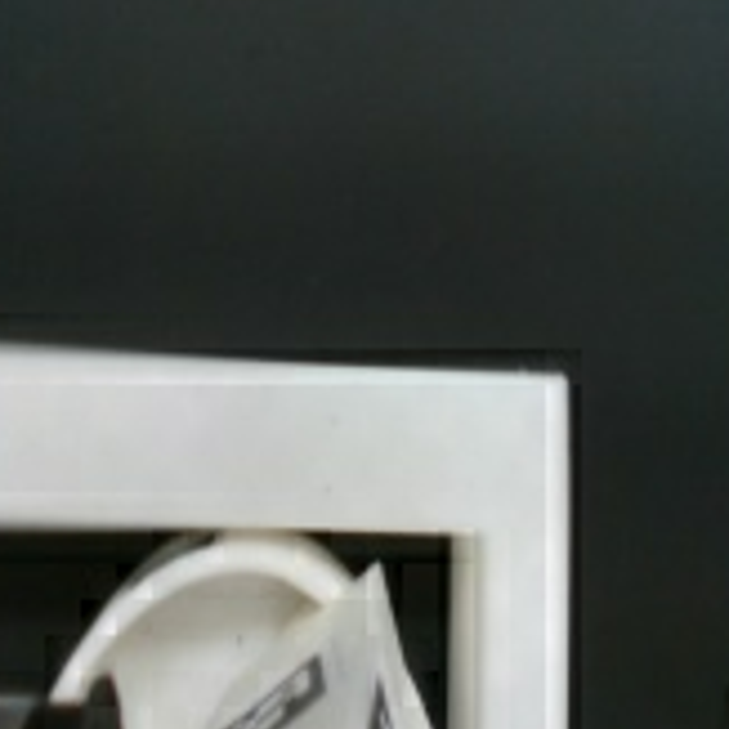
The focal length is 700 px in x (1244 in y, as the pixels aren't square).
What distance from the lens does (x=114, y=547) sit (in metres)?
0.17

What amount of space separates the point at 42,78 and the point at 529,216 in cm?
12.5

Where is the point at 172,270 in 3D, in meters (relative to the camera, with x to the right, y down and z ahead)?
(-0.048, -0.013, 0.178)

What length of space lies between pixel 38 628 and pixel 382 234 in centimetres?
10.1

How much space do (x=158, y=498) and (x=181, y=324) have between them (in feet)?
0.12

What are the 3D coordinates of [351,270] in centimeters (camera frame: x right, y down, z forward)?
(-0.3, -1.4, 18.4)

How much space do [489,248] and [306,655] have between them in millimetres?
86

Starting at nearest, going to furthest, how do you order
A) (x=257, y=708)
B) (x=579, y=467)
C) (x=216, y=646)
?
(x=257, y=708) → (x=216, y=646) → (x=579, y=467)

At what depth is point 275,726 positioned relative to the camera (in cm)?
11.3

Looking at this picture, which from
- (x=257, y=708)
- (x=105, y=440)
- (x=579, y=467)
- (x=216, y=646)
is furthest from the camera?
(x=579, y=467)

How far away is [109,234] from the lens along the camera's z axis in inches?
6.94

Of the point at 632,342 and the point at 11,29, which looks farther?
the point at 632,342

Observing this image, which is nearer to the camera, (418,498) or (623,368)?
(418,498)

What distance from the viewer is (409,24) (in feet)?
0.61

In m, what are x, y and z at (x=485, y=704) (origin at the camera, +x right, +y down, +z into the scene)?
(0.027, 0.043, 0.158)

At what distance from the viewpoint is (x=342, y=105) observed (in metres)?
0.18

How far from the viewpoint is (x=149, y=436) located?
0.15 metres

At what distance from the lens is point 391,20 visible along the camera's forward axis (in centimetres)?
18.6

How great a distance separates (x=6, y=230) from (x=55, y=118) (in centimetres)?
1.9

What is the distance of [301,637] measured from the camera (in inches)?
5.69

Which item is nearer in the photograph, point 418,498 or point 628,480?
point 418,498

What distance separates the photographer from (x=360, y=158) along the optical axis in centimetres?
18.5

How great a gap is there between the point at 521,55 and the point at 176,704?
5.07 inches
